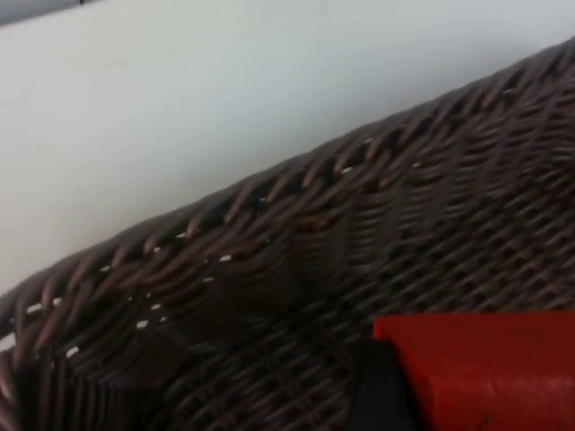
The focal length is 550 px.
Checking the point at x=209, y=401 against the point at x=266, y=57, the farther from the camera turns out to be the point at x=266, y=57.
Looking at the point at x=182, y=36 and the point at x=361, y=159, what sits nearer the lens is the point at x=361, y=159.
The point at x=376, y=125 has a depth from the camera of 16 centimeters.
The 3D distance between the point at x=376, y=125 and the point at x=266, y=57 comes to 10 centimeters.
